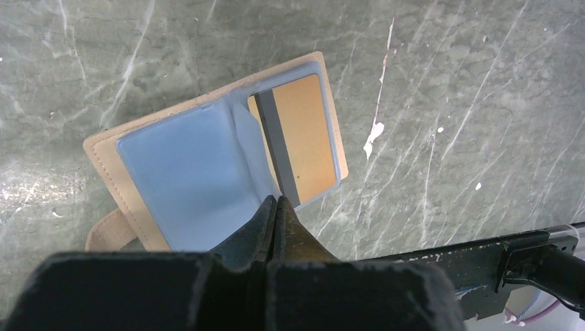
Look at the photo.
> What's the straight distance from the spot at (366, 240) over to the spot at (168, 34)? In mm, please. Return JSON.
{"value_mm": 238}
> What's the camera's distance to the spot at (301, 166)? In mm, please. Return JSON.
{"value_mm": 212}
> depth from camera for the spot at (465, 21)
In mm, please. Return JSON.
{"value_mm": 266}
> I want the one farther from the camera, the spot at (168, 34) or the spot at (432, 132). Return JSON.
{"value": "spot at (432, 132)"}
